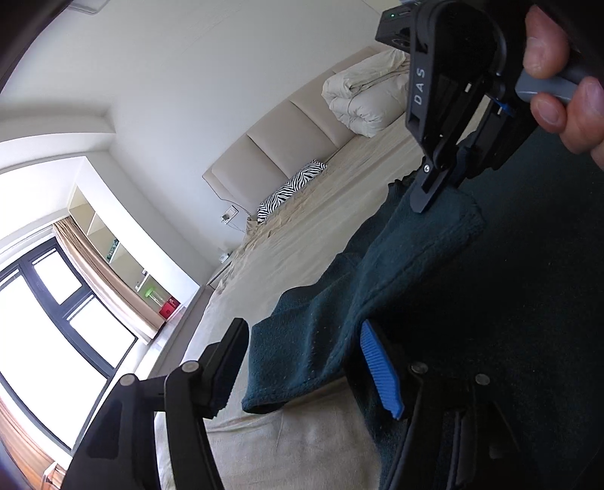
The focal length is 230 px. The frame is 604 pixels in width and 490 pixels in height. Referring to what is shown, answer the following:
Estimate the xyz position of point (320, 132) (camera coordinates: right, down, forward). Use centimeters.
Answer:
(15.9, -109.5, 177.2)

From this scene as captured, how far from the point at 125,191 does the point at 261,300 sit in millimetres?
2524

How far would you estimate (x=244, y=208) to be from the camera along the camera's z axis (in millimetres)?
2078

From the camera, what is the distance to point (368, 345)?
0.103 meters

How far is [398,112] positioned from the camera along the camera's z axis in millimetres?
1061

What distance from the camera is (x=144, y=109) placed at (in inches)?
67.50

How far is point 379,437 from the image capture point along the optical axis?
0.100 meters

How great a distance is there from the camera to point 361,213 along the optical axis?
1.358ft

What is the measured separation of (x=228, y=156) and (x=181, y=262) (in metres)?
1.147

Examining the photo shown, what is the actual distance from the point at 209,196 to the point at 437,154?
242.1cm

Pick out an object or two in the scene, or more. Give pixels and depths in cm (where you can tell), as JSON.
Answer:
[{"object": "rolled cream duvet", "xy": [366, 94], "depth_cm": 104.1}, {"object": "padded headboard", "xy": [283, 143], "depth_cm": 180.9}, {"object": "zebra-striped pillow", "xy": [291, 189]}]

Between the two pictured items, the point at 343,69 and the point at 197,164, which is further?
the point at 197,164

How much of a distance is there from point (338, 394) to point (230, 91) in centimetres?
241.6

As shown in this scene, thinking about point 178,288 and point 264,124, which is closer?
point 264,124

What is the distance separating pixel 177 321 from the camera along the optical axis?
1.646 metres

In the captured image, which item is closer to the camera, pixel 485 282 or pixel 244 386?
pixel 485 282

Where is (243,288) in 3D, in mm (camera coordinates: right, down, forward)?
(-151, 74, 596)

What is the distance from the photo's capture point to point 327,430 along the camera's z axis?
133mm
